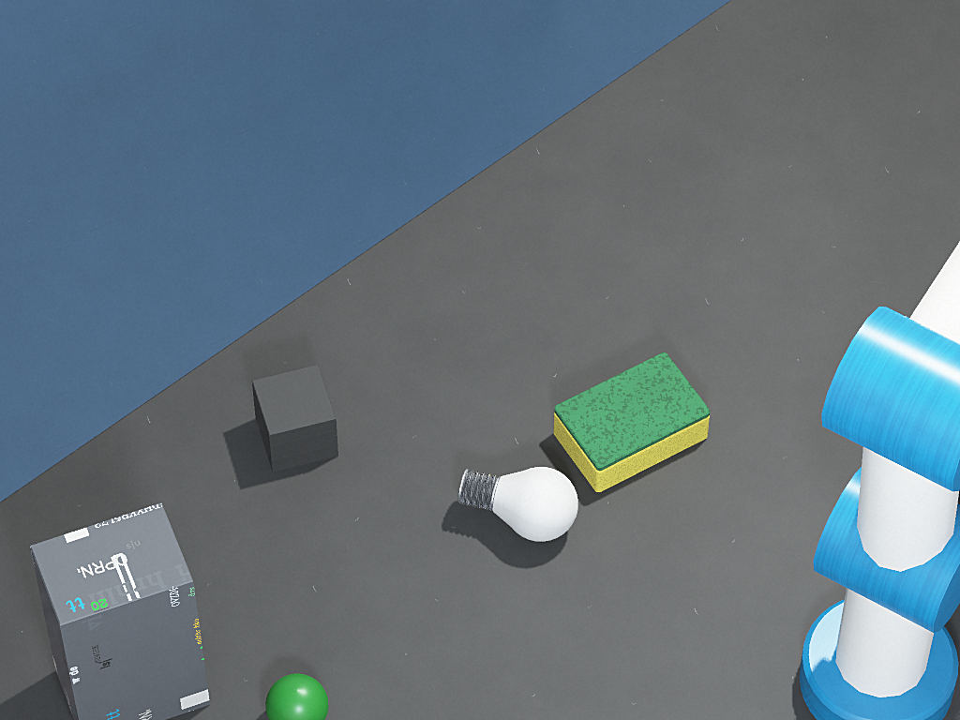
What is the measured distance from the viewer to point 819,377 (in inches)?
96.58

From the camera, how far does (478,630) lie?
7.645 ft

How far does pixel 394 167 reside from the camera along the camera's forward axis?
139.37 inches

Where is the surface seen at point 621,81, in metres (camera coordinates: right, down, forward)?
(0.110, -0.218, 2.614)

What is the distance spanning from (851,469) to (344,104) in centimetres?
130.1

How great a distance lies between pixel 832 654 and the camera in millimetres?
2279

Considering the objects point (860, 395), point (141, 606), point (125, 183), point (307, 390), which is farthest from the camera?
point (125, 183)

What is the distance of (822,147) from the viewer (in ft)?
8.453

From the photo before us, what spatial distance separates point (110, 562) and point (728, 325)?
0.549m

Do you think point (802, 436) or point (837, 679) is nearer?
point (837, 679)

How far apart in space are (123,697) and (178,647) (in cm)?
5.9

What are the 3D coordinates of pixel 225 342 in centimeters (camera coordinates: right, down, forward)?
(-26.0, -1.8, 341.0)

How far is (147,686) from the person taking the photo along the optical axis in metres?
2.245

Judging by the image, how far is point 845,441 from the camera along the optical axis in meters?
2.421

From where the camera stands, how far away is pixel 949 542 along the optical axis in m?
2.115

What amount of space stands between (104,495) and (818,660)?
1.721 feet
